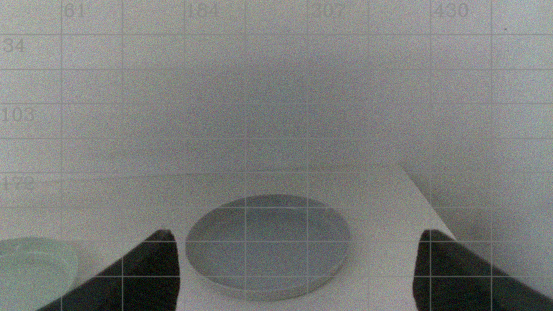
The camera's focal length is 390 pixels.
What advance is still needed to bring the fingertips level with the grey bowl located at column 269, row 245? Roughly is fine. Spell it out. Twenty-nine centimetres
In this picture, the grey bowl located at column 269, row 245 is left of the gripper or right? Left
